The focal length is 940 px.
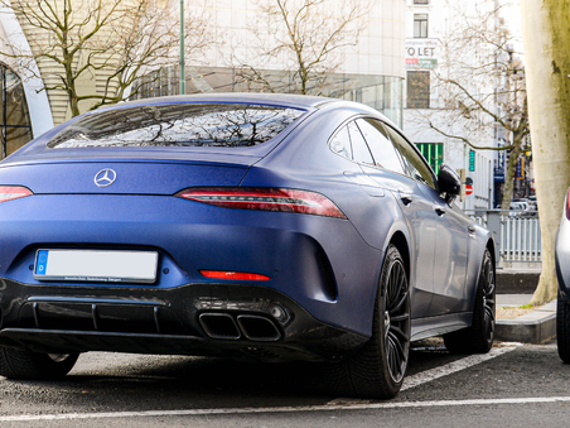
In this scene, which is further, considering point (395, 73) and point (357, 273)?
point (395, 73)

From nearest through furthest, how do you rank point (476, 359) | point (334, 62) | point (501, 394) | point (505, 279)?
1. point (501, 394)
2. point (476, 359)
3. point (505, 279)
4. point (334, 62)

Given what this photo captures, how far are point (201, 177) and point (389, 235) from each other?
113 cm

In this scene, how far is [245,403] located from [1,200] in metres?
1.55

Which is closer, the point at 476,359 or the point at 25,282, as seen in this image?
the point at 25,282

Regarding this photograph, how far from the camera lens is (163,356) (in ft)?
21.1

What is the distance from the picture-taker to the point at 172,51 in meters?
33.9

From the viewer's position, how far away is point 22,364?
5136 millimetres

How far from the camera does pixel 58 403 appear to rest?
455 cm

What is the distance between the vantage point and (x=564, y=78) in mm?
9703

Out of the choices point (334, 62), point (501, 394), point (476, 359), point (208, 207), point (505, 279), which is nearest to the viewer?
point (208, 207)

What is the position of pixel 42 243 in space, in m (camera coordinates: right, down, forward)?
(-1.08, 0.13, 4.13)

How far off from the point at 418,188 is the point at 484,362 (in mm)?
1471

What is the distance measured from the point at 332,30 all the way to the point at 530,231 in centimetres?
2141

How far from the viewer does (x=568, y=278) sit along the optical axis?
19.7 feet

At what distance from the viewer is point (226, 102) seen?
494 centimetres

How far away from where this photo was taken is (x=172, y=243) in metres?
4.00

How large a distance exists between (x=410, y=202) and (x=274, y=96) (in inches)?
38.1

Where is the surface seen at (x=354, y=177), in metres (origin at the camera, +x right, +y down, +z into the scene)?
(0.35, -0.18, 4.66)

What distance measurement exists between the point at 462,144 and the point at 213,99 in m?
54.3

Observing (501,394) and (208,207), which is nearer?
(208,207)

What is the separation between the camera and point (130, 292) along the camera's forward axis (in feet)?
13.2

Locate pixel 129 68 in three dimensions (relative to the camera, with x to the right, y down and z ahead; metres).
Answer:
(-5.23, -4.87, 31.28)
